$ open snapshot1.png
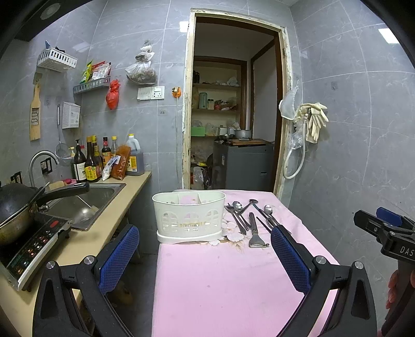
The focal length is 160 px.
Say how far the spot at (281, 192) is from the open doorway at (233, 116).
1492 mm
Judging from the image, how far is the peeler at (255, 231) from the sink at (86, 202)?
807 mm
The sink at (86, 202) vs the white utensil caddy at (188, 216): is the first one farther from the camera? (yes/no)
Yes
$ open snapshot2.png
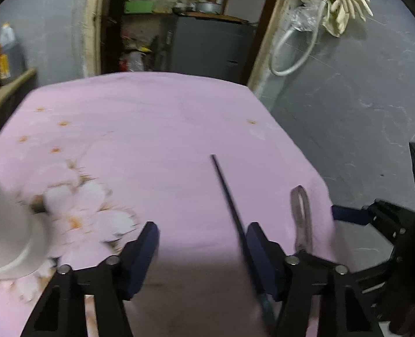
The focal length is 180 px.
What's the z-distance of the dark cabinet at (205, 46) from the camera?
840 mm
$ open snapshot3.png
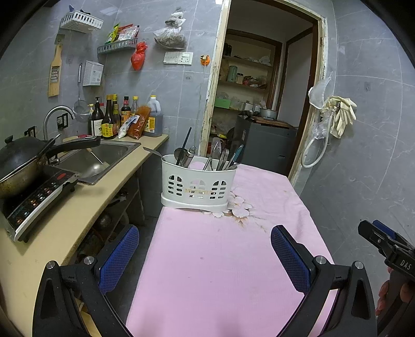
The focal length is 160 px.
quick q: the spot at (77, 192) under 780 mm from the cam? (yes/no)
Yes
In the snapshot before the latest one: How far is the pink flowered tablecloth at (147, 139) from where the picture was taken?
183 mm
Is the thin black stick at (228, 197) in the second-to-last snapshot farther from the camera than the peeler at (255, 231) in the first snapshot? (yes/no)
No
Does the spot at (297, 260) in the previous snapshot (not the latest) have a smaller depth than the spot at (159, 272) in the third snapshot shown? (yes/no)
Yes
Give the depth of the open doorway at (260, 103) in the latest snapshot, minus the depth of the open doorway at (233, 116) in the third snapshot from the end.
-386 mm
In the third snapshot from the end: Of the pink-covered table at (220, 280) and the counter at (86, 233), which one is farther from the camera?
The counter
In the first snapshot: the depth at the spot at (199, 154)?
2255 mm
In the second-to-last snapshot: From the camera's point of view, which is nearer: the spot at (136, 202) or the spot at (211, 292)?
The spot at (211, 292)
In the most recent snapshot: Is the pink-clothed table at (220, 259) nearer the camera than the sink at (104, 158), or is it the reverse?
The pink-clothed table
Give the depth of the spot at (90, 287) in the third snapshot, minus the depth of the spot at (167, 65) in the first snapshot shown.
-730 mm
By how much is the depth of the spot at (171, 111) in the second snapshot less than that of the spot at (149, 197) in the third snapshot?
968 mm
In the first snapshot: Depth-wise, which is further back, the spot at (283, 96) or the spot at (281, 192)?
The spot at (281, 192)
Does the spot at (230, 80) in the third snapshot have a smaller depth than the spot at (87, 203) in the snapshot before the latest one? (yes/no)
No
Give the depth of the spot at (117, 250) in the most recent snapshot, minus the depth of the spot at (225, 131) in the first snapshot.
-2065 mm
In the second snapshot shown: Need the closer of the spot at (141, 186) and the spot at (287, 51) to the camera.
The spot at (141, 186)
